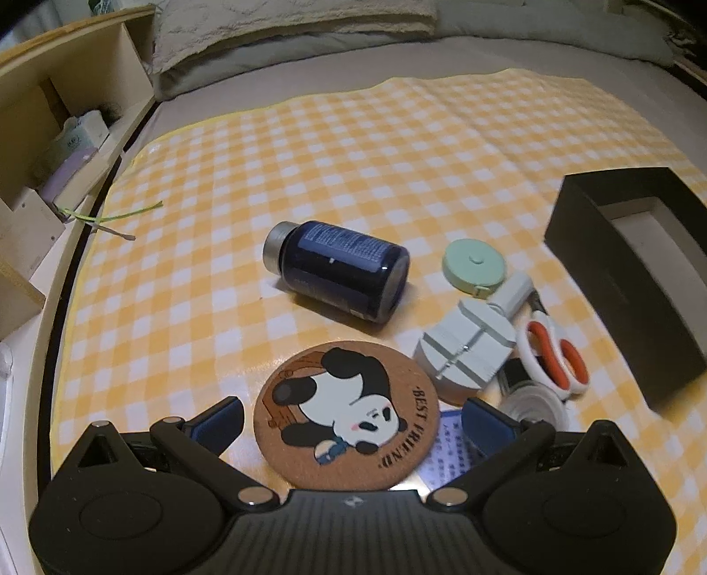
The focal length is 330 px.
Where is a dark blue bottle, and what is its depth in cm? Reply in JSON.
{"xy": [337, 270], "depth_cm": 19.4}
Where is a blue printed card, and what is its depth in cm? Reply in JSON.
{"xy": [450, 450], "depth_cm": 15.5}
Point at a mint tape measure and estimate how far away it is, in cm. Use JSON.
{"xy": [474, 265], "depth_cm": 23.2}
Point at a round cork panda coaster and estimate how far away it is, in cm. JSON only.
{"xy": [347, 418], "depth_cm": 16.1}
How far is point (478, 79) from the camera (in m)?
0.448
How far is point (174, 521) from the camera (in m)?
0.047
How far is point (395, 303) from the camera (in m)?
0.221
